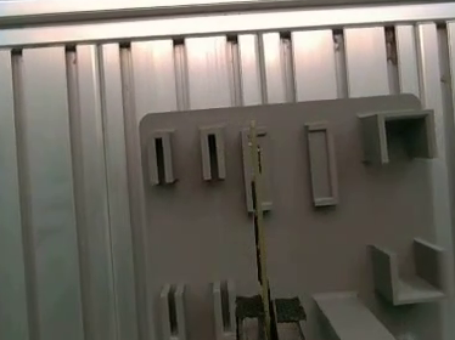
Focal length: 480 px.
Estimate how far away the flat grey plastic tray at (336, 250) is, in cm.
35.2
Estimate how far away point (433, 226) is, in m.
0.355
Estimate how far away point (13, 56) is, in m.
0.360
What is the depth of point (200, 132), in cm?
33.0
